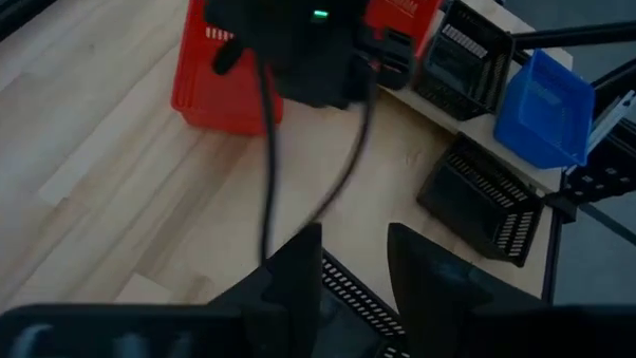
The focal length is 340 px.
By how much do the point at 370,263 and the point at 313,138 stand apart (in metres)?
0.17

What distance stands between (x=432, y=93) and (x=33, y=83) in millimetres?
459

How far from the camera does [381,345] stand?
1.230 feet

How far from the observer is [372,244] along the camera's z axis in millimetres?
419

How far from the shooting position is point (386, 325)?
0.36 meters

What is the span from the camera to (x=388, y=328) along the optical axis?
1.185 ft

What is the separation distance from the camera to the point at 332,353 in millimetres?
360

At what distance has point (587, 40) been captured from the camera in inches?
19.46

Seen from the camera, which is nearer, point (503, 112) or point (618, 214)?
point (503, 112)

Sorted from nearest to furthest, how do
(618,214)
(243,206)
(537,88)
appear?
1. (243,206)
2. (537,88)
3. (618,214)

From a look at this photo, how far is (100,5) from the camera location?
419 millimetres

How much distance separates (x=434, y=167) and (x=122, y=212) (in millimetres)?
372

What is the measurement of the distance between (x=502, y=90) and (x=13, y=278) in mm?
577

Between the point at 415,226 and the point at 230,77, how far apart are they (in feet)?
0.99

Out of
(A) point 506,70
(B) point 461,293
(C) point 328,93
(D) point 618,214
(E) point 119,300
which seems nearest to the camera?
(B) point 461,293

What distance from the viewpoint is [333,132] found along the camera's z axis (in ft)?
1.50

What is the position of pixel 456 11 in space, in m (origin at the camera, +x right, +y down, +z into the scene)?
(0.210, -0.253, 0.508)

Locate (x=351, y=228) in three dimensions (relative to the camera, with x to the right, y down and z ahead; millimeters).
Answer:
(41, 61, 417)

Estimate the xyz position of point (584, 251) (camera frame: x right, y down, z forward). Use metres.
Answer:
(1.344, 0.367, 1.662)

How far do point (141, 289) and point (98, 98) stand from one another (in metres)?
0.21

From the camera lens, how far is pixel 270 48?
191mm

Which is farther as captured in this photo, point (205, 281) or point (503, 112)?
point (503, 112)

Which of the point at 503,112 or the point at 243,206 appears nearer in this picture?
the point at 243,206
